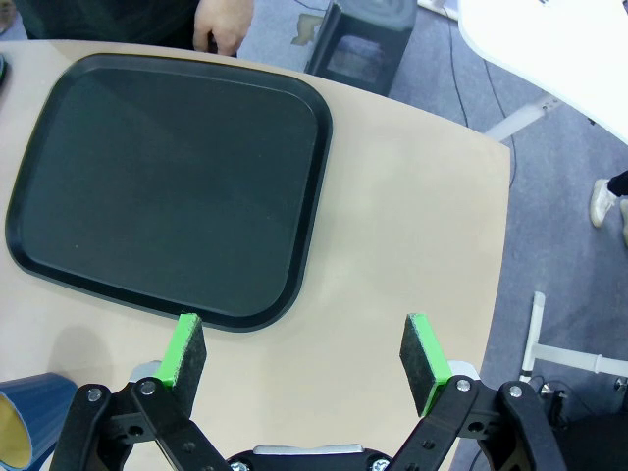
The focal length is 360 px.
### Along the viewing direction, how far away is the surface at (239,89)? Give it in mm. Use a full sentence.
Looking through the camera, the surface at (239,89) is about 356 mm away.

### Give me the depth of the surface at (599,328). Give it in mm. Use a full sentence.
The distance from the camera to the surface at (599,328) comes out to 1357 mm.

### Q: distance between the surface at (550,385) and the surface at (40,319)? Give it in mm. Use a full sentence.
The direct distance between the surface at (550,385) and the surface at (40,319) works out to 1809 mm.

### Where along the depth axis is the surface at (465,244), counting from the camera? Give it in mm. Use a full sentence.
From the lens, the surface at (465,244) is about 379 mm away.

### Distance of the surface at (154,202) from the lens? Give it in mm. Use a full sentence.
The surface at (154,202) is at a depth of 331 mm.

